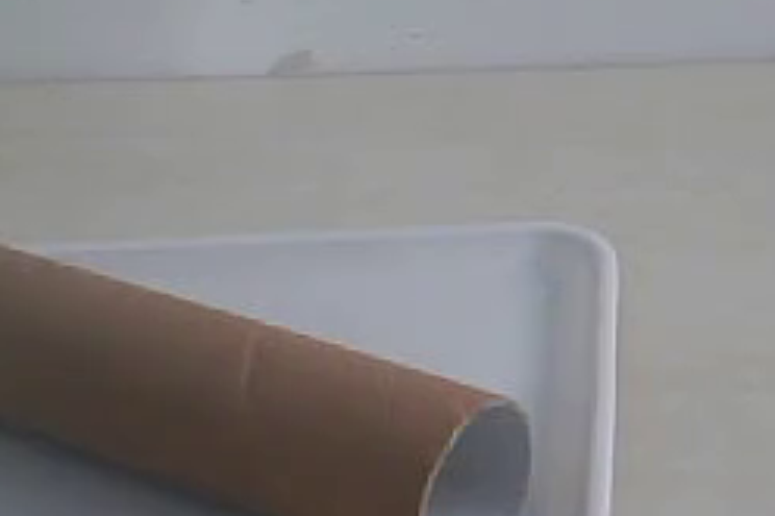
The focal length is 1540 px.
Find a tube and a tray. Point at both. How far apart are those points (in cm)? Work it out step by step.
Tube: pixel (148, 389), depth ≈ 41.3 cm
Tray: pixel (567, 289), depth ≈ 51.6 cm
Gap in the image plane ≈ 11.4 cm
Depth gap = 51.6 - 41.3 = 10.3 cm
Total distance = sqrt(gap in the image plane^2 + depth gap^2) = sqrt(11.4^2 + 10.3^2) = 15.4 cm
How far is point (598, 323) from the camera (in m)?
0.491
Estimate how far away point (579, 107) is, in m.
0.655
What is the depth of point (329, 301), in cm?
52.7
